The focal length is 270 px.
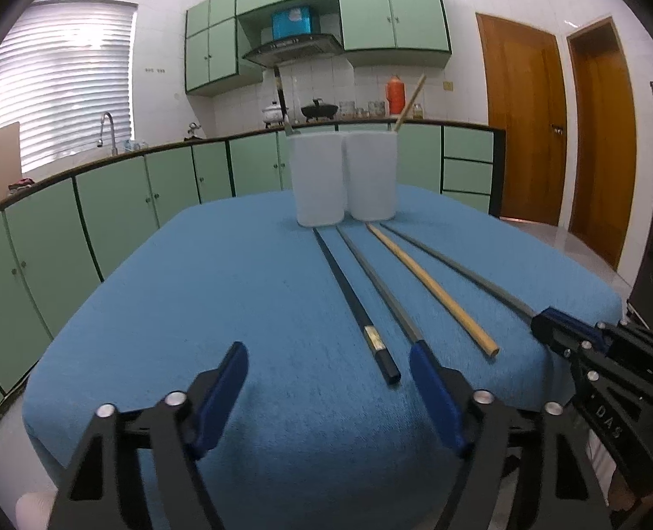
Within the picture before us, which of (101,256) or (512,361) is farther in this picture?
(101,256)

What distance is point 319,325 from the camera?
0.550 ft

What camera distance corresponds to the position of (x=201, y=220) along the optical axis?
0.441 m

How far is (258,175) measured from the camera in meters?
2.020

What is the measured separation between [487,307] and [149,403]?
0.228m

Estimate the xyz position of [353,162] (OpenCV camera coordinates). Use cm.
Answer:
(3.5, -13.3, 32.9)

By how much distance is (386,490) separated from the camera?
0.237 feet

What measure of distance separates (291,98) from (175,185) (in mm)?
1384

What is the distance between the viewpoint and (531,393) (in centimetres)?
9.8

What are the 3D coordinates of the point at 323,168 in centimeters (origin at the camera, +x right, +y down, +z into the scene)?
(-0.3, -12.3, 32.4)

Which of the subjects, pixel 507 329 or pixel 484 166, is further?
pixel 484 166

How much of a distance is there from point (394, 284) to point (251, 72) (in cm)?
256.2

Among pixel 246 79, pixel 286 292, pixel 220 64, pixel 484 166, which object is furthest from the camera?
pixel 246 79

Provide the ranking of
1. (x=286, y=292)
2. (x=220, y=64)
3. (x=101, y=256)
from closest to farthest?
1. (x=286, y=292)
2. (x=101, y=256)
3. (x=220, y=64)

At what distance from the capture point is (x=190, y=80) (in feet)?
6.025

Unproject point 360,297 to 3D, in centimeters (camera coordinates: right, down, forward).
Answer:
(2.5, 2.4, 19.3)

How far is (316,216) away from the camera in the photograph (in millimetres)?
350

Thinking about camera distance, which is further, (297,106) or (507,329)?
(297,106)

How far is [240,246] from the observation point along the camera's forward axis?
0.304 meters

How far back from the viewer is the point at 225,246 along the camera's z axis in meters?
0.307

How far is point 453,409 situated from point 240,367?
8.2cm

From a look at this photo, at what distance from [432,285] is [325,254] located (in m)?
0.110

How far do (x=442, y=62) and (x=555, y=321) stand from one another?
2.303 m
